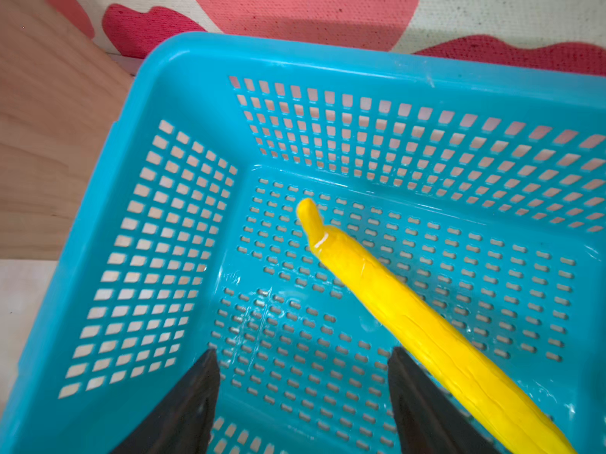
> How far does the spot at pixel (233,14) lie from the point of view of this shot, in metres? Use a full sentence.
The camera is separated from the spot at pixel (233,14) by 0.217 m.
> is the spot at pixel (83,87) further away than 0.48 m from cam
No.
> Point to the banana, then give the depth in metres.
(408,310), 0.163 m
